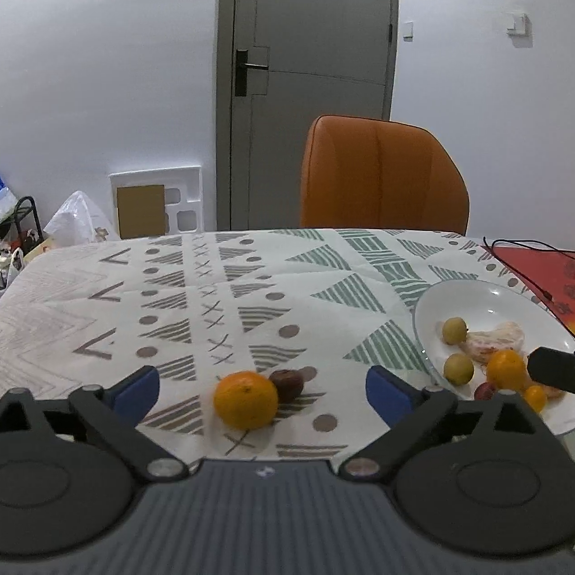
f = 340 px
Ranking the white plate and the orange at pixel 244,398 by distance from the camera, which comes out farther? white plate
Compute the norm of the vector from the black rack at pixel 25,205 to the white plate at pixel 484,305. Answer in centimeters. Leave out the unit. 192.6
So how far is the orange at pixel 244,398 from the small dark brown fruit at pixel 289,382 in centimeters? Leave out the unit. 4.2
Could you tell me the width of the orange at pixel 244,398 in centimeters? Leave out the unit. 4.3
